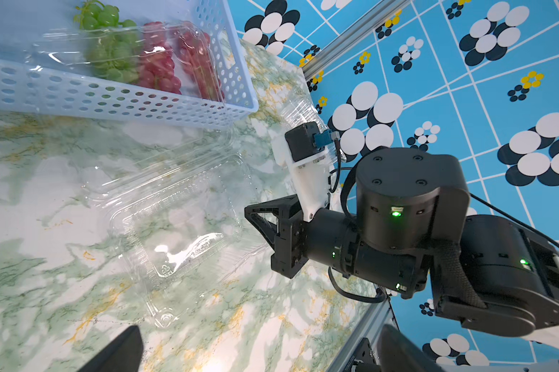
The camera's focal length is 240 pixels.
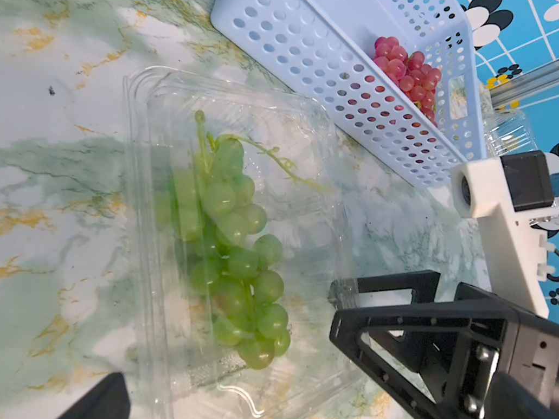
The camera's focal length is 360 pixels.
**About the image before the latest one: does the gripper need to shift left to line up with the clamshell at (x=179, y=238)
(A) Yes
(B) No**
(A)

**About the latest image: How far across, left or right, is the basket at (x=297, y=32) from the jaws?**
Left by 2 mm.

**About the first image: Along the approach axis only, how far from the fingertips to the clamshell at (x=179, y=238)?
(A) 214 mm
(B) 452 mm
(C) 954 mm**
(A)

